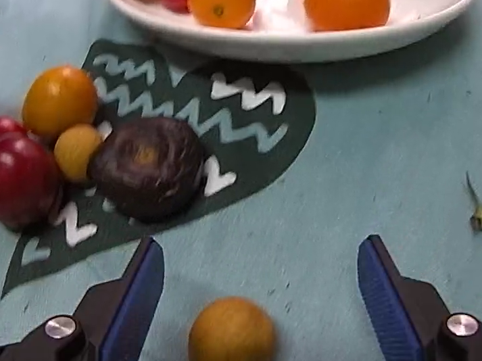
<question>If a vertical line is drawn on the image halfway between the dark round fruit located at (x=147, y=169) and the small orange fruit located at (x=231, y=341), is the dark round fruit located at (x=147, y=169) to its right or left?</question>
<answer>left</answer>
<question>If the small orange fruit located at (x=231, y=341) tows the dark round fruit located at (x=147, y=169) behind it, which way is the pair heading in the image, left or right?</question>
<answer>right</answer>
